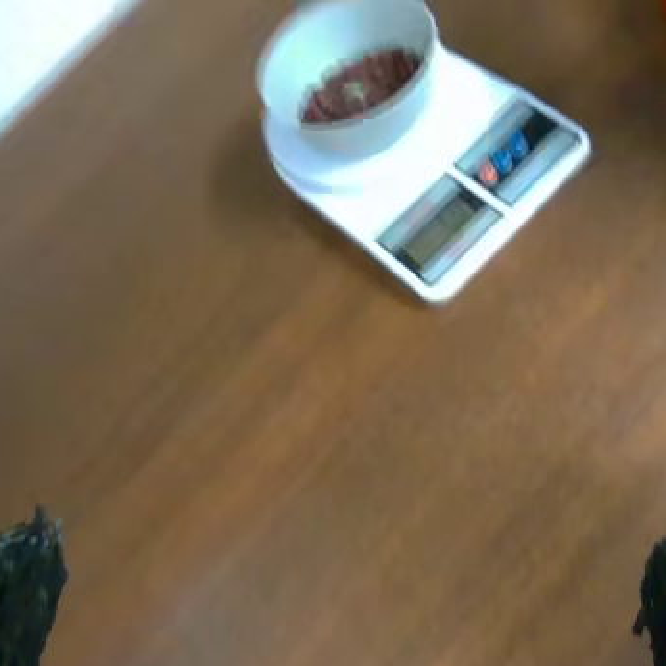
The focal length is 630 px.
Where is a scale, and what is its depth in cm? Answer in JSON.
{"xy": [428, 200], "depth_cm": 41.4}
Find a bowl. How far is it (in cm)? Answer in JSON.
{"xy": [338, 27], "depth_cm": 44.3}
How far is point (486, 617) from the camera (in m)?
0.33
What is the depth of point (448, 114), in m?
0.43
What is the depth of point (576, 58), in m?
0.45
